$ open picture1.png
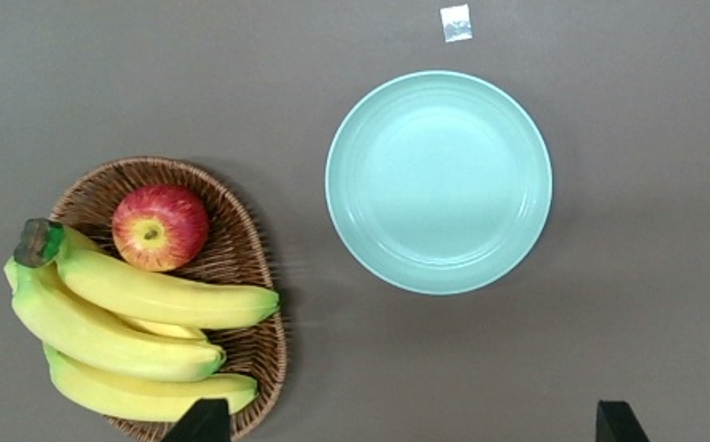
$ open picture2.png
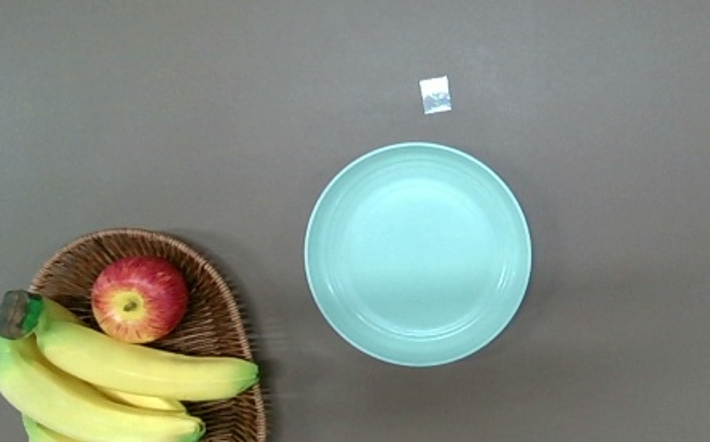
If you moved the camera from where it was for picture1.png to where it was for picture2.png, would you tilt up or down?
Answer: up
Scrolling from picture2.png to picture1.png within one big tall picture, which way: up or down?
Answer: down
